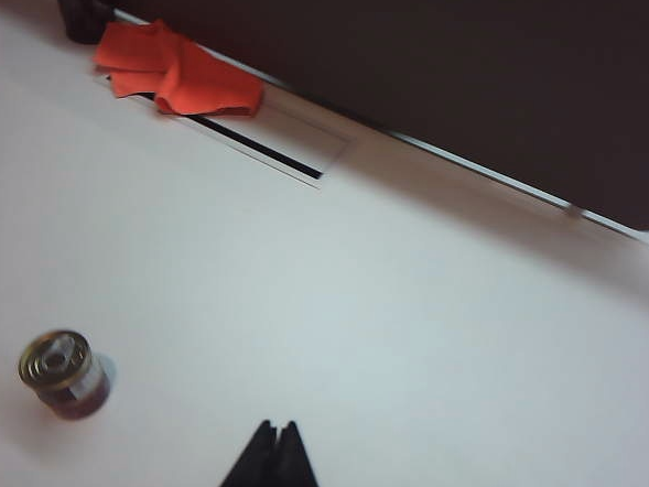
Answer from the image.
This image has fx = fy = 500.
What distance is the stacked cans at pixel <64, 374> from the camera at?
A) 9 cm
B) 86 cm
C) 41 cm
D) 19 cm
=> C
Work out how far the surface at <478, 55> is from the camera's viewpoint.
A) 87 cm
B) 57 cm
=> B
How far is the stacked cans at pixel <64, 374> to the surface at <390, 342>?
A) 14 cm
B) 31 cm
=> B
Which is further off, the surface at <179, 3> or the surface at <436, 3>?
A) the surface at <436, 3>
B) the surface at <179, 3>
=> B
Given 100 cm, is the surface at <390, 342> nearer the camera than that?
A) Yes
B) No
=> A
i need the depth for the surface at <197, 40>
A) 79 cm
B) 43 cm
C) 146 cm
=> A
